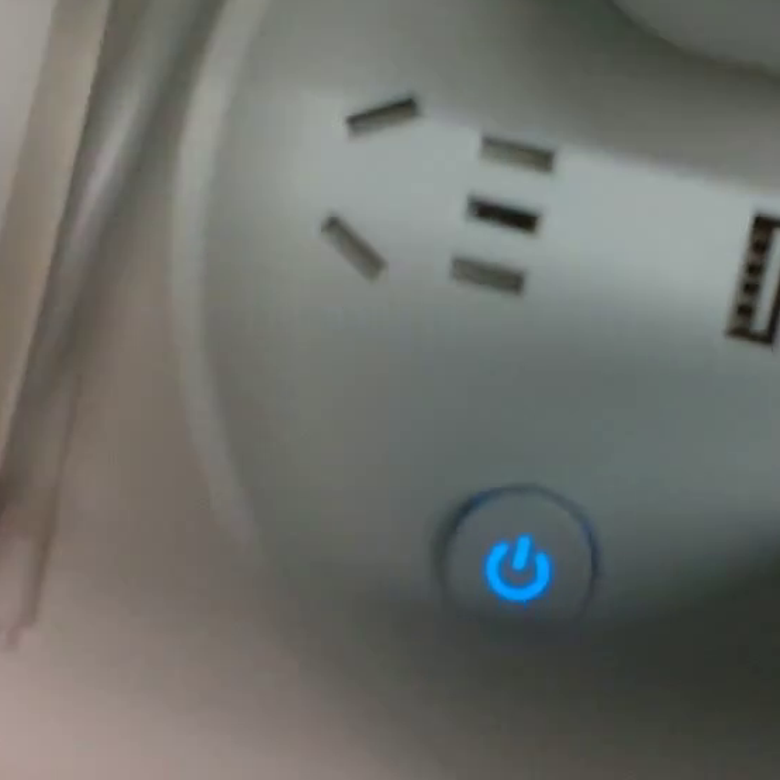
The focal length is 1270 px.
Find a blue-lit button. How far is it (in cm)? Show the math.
Position in the image: (520, 542)
Edge pixels: (444, 552), (593, 552)
Size in the image = 593 - 444 = 149 px
Physical size ≈ 1.5 cm
Depth = focal length × physical size / size in the image = 1270 × 1.5 / 149 = 12.8 cm
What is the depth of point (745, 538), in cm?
12.9
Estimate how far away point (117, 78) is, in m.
0.14
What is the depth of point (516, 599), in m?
0.13
